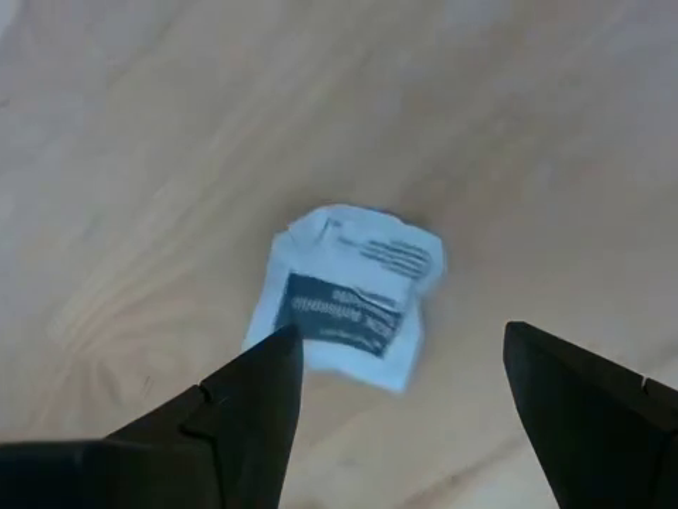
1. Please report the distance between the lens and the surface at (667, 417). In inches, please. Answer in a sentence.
The surface at (667, 417) lies at roughly 2.3 in from the camera.
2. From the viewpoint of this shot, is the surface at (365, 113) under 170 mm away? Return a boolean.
true
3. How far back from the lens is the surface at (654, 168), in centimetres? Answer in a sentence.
The range from the camera to the surface at (654, 168) is 11.1 cm.
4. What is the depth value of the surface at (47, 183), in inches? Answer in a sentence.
The surface at (47, 183) is at a depth of 5.0 in.
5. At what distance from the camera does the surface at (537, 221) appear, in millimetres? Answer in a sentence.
Looking through the camera, the surface at (537, 221) is about 120 mm away.
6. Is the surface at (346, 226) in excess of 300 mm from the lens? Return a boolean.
false
